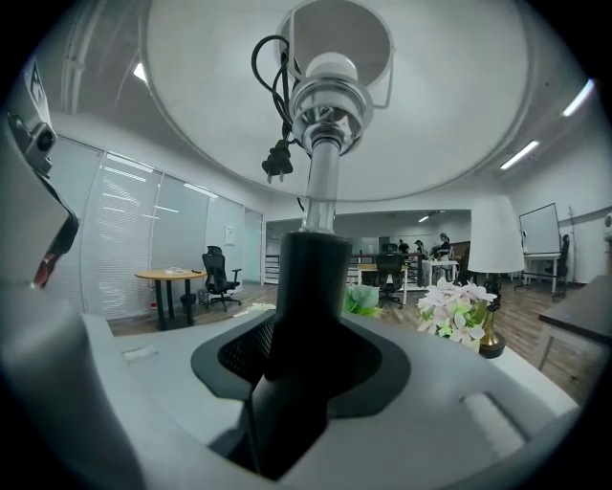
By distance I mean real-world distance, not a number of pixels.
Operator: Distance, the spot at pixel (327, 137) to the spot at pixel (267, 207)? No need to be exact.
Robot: Approximately 479cm.
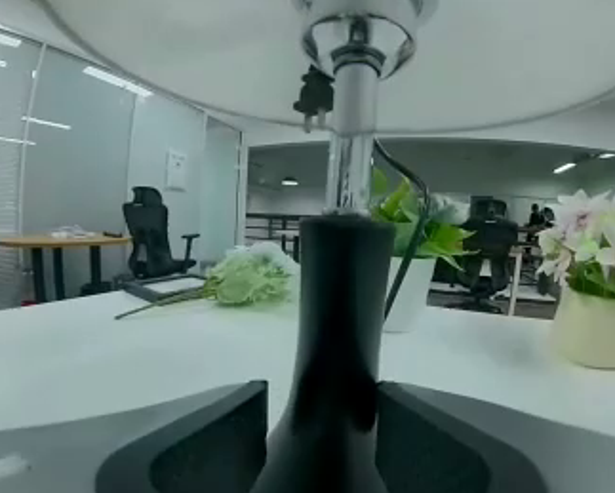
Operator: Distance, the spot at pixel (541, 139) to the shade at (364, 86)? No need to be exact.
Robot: Approximately 419cm.
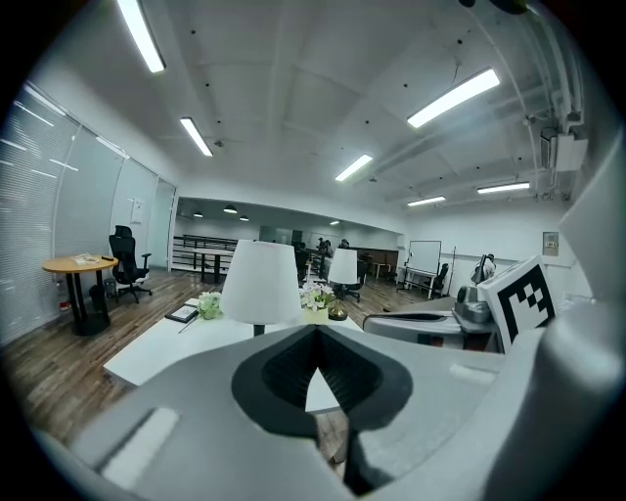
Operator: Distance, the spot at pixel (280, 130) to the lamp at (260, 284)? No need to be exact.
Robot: Approximately 373cm.
